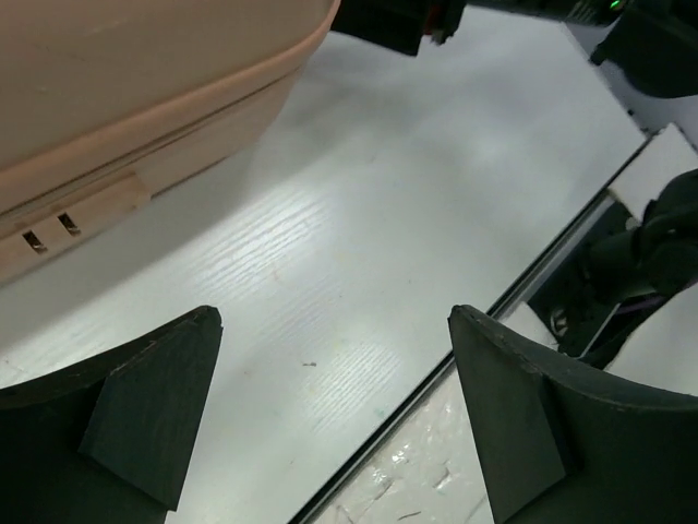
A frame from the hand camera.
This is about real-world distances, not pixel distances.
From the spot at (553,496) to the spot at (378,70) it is 40.9 centimeters.
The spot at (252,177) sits 33.5 centimeters from the camera.
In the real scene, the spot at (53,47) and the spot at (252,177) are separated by 20.9 centimeters, point to point.
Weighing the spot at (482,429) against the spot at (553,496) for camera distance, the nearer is the spot at (553,496).
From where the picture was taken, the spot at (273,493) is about 28.0 centimeters away.
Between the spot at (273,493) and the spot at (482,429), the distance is 21.1 centimeters.
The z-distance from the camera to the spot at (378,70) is 41.3 centimeters.
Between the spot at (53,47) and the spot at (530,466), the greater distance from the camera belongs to the spot at (53,47).
